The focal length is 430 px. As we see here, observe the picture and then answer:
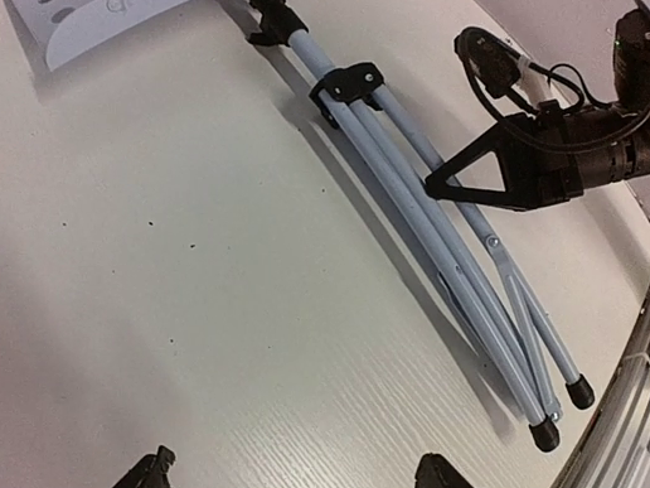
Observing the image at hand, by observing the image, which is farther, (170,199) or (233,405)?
(170,199)

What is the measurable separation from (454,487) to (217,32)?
39.1 cm

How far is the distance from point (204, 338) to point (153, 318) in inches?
1.36

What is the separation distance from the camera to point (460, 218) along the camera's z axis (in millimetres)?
362

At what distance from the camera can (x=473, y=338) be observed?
12.66 inches

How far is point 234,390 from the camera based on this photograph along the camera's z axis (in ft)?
0.812

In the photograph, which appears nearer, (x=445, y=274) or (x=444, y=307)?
(x=445, y=274)

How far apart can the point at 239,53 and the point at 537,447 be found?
406 millimetres

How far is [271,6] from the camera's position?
0.328 m

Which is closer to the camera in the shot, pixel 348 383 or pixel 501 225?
pixel 348 383

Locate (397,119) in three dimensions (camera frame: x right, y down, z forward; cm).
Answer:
(5.5, -9.4, 31.2)

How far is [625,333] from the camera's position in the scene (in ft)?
1.317

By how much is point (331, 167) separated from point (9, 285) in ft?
0.820

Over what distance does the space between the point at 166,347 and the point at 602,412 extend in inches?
15.80

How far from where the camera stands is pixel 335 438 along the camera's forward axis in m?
0.257

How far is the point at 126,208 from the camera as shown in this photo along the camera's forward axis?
0.874 feet

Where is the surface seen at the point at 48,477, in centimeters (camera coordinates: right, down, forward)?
(-15.8, 13.5, 18.7)

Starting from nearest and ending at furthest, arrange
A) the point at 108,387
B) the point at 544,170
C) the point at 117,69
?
the point at 108,387
the point at 544,170
the point at 117,69

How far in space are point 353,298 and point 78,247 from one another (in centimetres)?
18.9

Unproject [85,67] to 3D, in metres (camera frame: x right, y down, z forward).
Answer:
(-0.194, -0.147, 0.295)

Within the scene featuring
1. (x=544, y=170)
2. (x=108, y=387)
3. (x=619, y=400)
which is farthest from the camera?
(x=619, y=400)

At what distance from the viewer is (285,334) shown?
10.72 inches

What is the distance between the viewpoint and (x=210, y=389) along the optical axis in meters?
0.243
